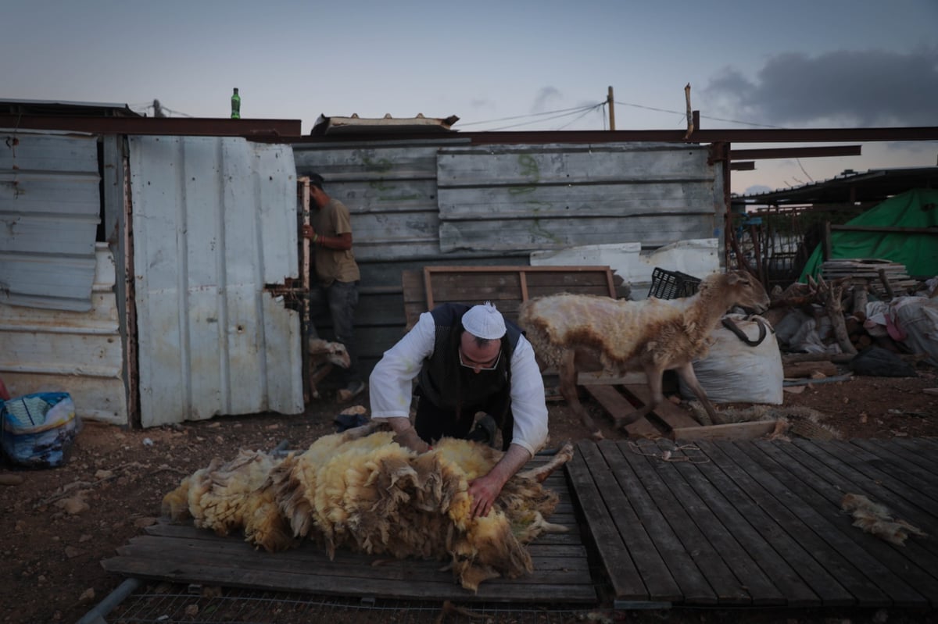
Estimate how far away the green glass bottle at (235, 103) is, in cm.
718.4
